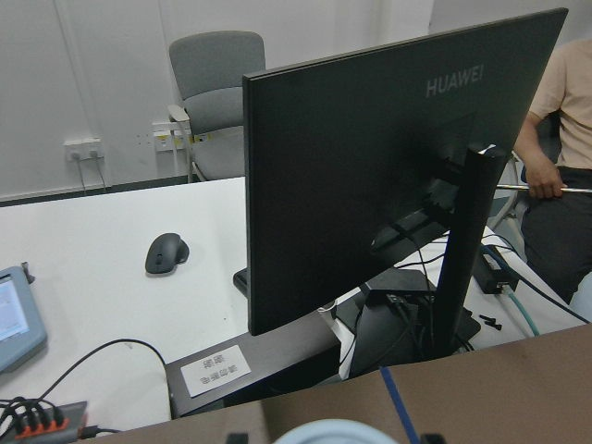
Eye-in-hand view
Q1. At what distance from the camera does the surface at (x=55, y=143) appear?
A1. about 211.6 centimeters

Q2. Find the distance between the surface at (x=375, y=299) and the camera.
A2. about 67.7 centimeters

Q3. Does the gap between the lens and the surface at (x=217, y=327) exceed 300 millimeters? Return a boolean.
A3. true

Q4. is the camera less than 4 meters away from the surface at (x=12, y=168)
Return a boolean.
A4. true

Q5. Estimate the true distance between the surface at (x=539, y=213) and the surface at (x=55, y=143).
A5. about 213.5 centimeters

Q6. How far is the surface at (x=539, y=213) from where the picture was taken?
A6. about 134.3 centimeters

